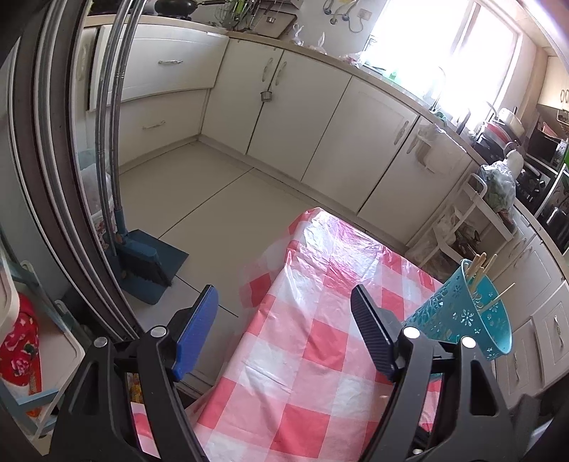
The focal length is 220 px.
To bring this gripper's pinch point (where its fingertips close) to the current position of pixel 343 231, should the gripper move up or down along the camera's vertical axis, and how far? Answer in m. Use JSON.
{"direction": "up", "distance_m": 0.033}

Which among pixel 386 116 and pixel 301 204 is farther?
pixel 301 204

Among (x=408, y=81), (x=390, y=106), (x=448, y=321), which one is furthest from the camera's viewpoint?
(x=408, y=81)

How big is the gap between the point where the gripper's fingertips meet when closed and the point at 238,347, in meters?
0.119

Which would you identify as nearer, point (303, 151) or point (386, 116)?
point (386, 116)

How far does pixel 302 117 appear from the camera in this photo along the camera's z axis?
1013 millimetres

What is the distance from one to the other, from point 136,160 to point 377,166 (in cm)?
125.5

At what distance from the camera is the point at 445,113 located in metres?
1.092

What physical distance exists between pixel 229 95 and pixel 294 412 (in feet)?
4.430

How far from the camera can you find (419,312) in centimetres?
21.9

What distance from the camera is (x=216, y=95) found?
3.553ft

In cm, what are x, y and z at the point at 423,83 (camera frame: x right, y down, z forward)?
(100.3, -105.6, 105.7)

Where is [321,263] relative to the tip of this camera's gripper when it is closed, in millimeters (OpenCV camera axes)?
(60, 15, 199)

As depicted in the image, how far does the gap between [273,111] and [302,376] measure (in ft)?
3.819

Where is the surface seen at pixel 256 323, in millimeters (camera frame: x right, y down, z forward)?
(-29, 103, 226)

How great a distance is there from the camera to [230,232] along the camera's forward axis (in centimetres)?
89.7

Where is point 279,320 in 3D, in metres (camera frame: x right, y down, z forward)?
(-0.004, 0.104, 0.239)

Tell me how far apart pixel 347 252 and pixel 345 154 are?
82.8 cm

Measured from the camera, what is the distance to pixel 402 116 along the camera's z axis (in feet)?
2.711

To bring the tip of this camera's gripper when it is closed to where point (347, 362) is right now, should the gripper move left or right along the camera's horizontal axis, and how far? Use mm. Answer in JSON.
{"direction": "right", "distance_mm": 81}

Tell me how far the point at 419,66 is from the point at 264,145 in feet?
4.262

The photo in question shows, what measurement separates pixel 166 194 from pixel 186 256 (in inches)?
14.66

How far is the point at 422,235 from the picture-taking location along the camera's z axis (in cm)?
106.2

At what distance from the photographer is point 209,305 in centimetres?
10.4

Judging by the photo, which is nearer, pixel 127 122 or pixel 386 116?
pixel 127 122

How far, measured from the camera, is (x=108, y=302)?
0.908ft

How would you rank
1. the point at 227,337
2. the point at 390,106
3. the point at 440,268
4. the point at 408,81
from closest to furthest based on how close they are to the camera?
the point at 227,337, the point at 390,106, the point at 440,268, the point at 408,81
